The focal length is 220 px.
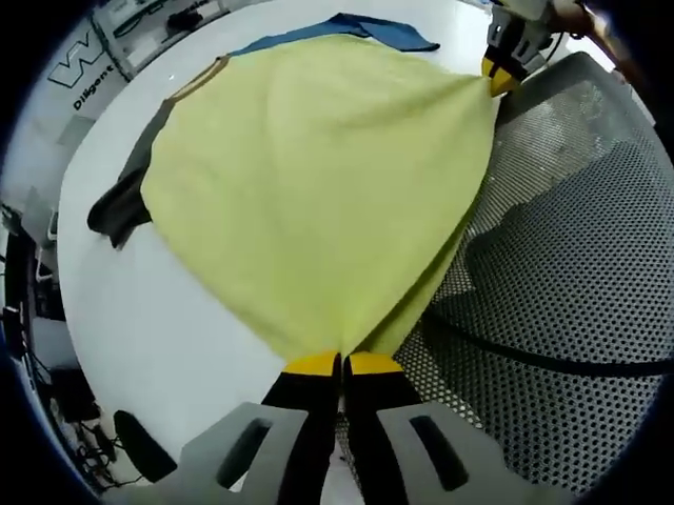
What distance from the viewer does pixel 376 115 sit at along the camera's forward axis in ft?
0.54

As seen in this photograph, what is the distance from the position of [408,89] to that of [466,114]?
6.1 centimetres

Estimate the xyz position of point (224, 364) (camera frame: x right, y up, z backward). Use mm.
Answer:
(-80, -76, -123)

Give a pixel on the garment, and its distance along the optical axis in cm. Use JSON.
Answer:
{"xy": [316, 179], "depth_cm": 15.0}

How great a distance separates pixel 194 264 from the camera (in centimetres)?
13.9

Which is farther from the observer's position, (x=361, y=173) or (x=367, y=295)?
(x=361, y=173)

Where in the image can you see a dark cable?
(548, 358)

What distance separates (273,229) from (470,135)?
18.5 centimetres

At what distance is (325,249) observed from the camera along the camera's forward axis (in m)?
0.14

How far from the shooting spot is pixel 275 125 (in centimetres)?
16.7

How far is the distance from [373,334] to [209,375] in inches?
4.73

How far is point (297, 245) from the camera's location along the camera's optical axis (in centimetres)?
14.0

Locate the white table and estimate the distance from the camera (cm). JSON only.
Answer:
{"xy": [179, 326], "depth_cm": 13.0}

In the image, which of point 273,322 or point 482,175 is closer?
point 273,322

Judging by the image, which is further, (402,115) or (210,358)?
(402,115)

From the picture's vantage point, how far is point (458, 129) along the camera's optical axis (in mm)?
157

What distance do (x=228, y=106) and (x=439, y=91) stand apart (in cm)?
22.6

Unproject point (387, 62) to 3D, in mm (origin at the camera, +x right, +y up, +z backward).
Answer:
(54, 230, -194)

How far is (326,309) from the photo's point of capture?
124mm

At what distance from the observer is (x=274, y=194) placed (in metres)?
0.15
